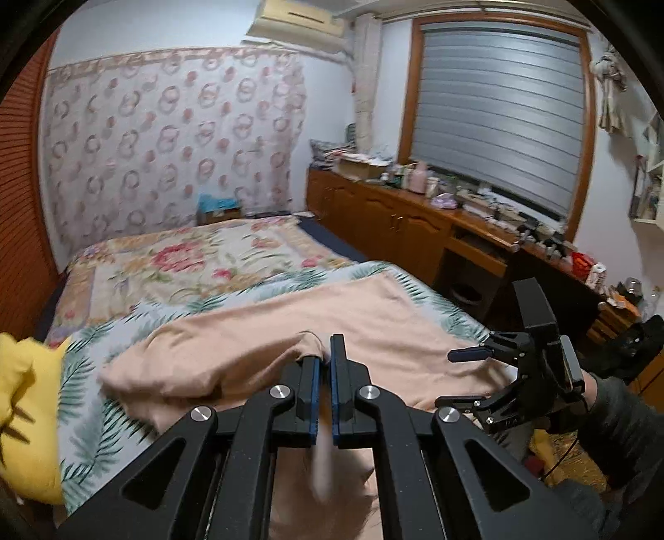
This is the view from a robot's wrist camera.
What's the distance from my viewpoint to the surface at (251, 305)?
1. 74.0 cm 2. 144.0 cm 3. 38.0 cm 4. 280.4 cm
3. 38.0 cm
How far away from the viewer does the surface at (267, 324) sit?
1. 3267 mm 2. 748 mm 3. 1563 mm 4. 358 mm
4. 358 mm
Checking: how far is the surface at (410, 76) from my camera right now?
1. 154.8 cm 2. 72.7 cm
1. 154.8 cm
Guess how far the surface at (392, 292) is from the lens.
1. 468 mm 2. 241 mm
1. 468 mm
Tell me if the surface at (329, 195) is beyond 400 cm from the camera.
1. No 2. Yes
1. No
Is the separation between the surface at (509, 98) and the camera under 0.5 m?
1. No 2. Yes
1. No
